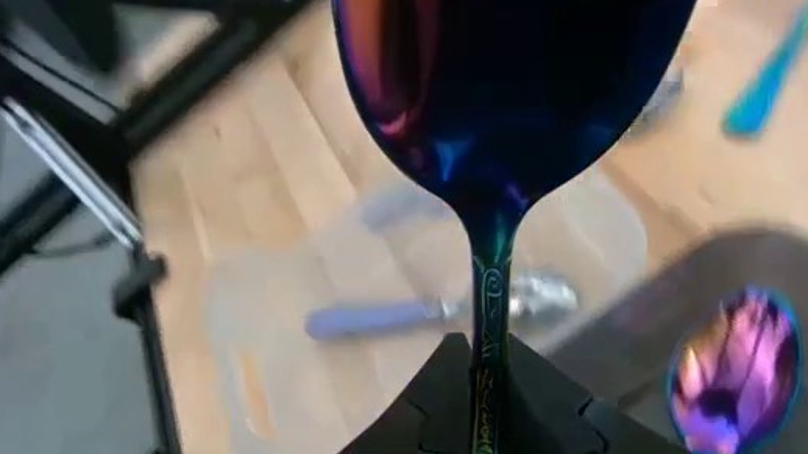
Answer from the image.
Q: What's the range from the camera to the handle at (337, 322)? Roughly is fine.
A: approx. 31 centimetres
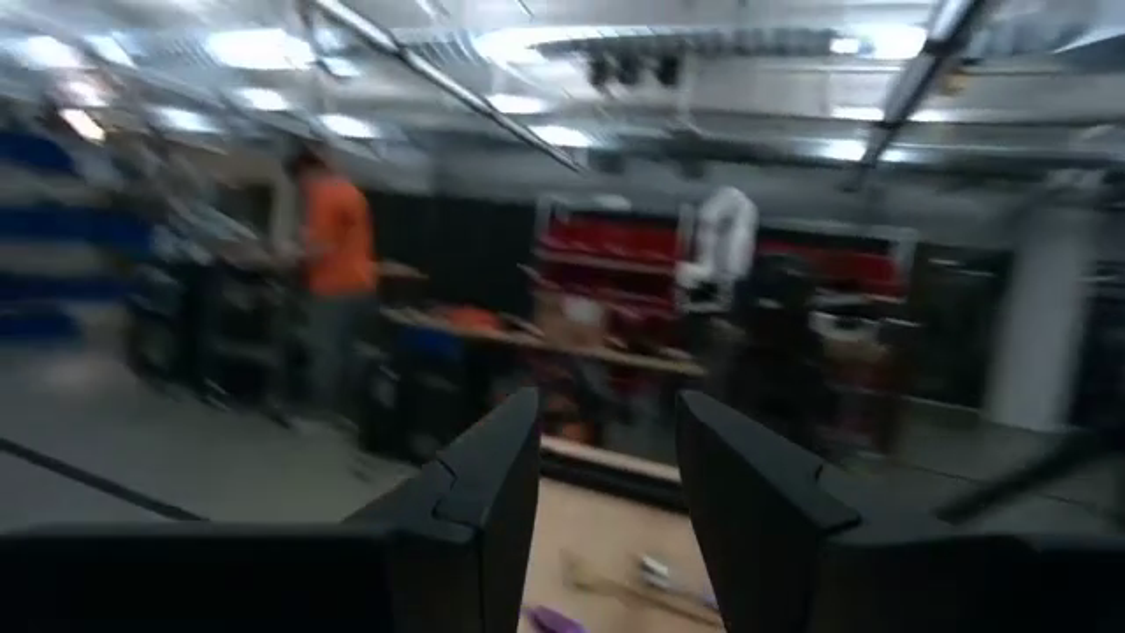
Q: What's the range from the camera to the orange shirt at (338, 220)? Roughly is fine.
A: approx. 335 centimetres
